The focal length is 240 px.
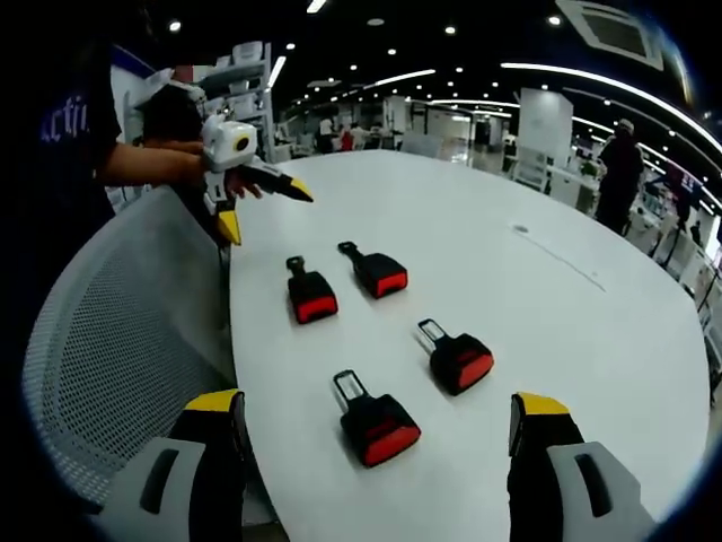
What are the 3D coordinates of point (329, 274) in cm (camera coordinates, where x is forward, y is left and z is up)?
(35.2, 5.6, 0.7)

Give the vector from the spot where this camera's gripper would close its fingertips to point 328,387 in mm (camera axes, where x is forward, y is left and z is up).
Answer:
(82, 41, -40)

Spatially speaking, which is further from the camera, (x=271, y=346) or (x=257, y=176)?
(x=257, y=176)

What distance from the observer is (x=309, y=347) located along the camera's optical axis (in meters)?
0.247

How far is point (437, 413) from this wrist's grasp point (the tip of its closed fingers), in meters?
0.100

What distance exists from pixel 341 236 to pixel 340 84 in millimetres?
6745

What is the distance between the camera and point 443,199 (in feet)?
2.137

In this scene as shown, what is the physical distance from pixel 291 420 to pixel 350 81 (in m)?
7.101

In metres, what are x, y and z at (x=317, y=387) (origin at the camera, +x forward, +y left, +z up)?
(0.208, 0.048, -0.103)

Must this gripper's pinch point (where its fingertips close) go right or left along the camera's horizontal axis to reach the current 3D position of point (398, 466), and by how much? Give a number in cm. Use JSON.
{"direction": "right", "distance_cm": 2.0}

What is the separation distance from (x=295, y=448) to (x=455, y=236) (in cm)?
43.8

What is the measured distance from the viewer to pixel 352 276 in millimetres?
349

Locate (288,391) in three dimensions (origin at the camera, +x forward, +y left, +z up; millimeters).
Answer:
(203, 76, -107)

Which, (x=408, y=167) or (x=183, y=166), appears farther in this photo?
(x=408, y=167)

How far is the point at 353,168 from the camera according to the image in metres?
1.032

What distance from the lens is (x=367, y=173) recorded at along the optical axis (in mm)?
931

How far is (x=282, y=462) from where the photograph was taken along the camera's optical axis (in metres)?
0.146

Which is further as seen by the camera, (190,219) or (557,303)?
(190,219)

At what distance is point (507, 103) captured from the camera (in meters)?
3.661

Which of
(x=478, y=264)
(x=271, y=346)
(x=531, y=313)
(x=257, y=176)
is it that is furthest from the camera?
(x=478, y=264)

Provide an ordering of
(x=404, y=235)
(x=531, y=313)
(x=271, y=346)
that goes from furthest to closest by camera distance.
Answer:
(x=404, y=235)
(x=531, y=313)
(x=271, y=346)

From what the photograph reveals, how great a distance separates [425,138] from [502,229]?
136.7 cm

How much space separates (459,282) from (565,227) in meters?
0.548

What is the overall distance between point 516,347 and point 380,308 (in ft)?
0.569

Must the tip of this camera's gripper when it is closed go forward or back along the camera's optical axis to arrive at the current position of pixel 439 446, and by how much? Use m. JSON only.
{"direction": "forward", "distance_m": 0.032}

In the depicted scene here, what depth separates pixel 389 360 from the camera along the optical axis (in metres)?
0.233

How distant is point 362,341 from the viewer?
0.254m
